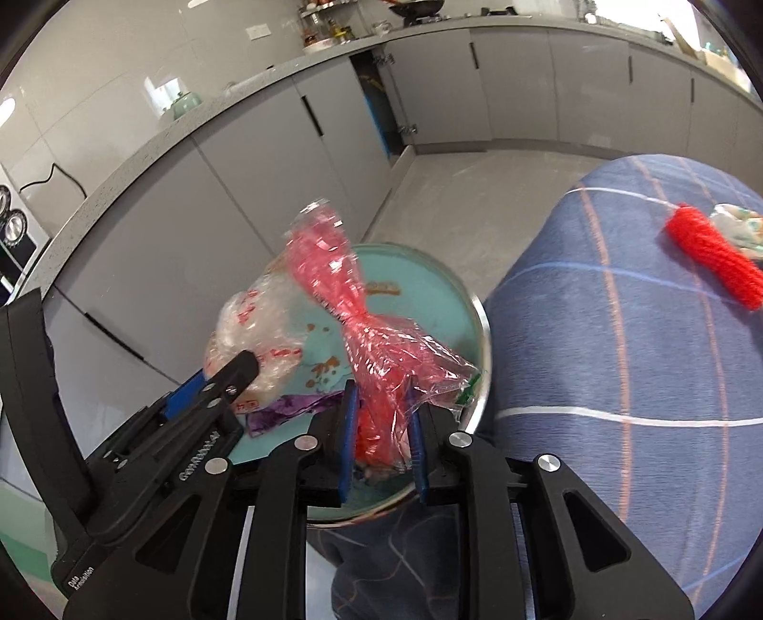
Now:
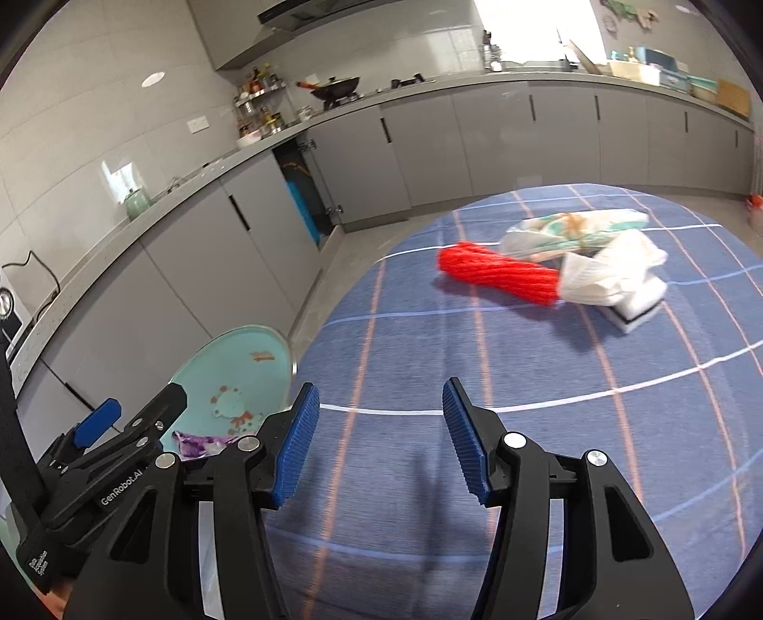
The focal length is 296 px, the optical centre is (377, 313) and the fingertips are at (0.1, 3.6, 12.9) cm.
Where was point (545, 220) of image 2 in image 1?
[743, 213]
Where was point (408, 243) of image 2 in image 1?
[602, 180]
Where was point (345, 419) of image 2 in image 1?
[622, 436]
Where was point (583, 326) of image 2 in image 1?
out of view
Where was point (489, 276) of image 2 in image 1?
[717, 258]
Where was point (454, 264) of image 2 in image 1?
[692, 232]
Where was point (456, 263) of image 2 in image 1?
[694, 231]
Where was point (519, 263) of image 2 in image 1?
[737, 253]
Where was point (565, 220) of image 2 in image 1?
[758, 222]
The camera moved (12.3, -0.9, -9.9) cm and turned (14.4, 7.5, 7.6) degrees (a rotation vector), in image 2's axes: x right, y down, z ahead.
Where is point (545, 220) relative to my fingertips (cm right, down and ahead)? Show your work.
Same point in image 1: (743, 213)
Lens distortion: too large to triangulate
Depth ~ 23.3 cm
Right of the camera ~ 15.7 cm
Down from the camera ~ -8.7 cm
From the fingertips = (right, down, depth) - fingertips = (15.7, -8.7, 23.3) - (0.1, 3.6, 12.9) = (15.6, -12.3, 10.4) cm
Would closing now pinch that exact spot? no
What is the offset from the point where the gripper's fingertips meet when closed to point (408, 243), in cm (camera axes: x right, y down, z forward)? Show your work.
Same point in image 1: (602, 180)
Lens distortion: too large to triangulate
Depth ~ 33.2 cm
Right of the camera ~ 3.5 cm
Down from the camera ~ -8.0 cm
From the fingertips = (right, down, depth) - fingertips = (3.5, -8.0, 33.2) - (0.1, 3.6, 12.9) = (3.4, -11.6, 20.3) cm
Would closing now pinch that exact spot? no
